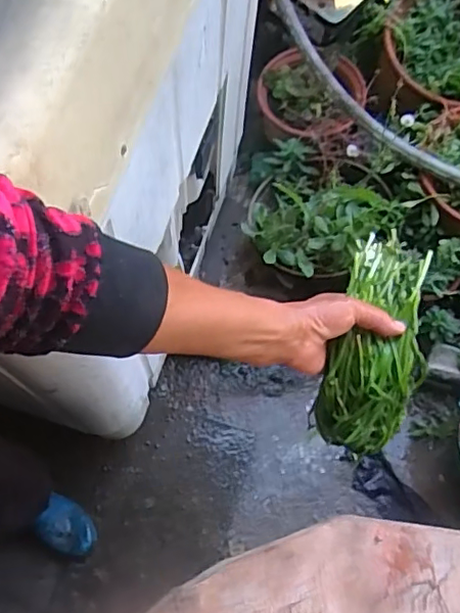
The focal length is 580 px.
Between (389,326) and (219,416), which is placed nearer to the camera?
(389,326)

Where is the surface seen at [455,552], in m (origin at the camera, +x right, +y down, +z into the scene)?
(0.207, 0.229, 0.527)

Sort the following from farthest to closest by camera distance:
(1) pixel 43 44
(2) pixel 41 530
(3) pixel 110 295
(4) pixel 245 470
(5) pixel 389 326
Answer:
(4) pixel 245 470 → (2) pixel 41 530 → (5) pixel 389 326 → (1) pixel 43 44 → (3) pixel 110 295

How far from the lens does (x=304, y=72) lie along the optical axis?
4.311 feet

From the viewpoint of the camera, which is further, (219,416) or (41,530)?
(219,416)

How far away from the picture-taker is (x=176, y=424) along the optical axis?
48.88 inches

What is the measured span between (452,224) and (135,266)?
0.958 metres

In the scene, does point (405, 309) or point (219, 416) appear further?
point (219, 416)

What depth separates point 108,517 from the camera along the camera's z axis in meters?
1.168

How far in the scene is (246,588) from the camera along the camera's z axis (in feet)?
1.652

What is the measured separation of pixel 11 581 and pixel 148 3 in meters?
1.085

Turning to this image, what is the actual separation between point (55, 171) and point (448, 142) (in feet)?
3.335

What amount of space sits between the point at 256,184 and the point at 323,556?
1.017 metres

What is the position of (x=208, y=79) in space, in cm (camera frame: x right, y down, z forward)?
(-3.1, -28.9, 77.7)

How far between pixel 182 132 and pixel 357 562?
53.4cm

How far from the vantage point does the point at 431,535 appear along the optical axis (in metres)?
0.533

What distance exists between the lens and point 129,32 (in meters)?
0.473

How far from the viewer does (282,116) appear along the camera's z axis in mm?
1319

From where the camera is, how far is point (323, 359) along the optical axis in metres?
0.520

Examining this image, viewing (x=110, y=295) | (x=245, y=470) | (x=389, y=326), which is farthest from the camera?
(x=245, y=470)

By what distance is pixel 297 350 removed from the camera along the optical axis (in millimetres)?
489

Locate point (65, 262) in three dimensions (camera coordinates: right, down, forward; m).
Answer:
(-0.093, -0.024, 0.326)

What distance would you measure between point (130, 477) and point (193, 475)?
0.134 meters
